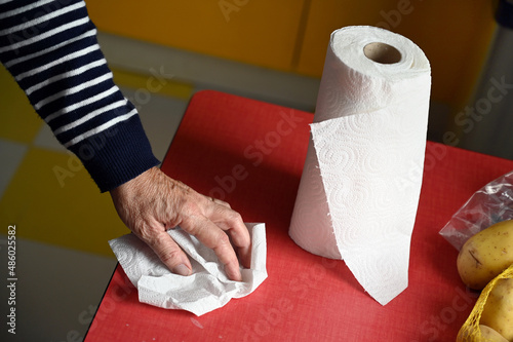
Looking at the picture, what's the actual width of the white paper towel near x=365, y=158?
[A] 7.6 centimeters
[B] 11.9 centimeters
B

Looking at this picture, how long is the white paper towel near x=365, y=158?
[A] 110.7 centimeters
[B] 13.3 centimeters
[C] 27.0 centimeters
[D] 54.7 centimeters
C

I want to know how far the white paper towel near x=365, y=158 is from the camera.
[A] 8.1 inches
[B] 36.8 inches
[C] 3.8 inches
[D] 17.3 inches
B

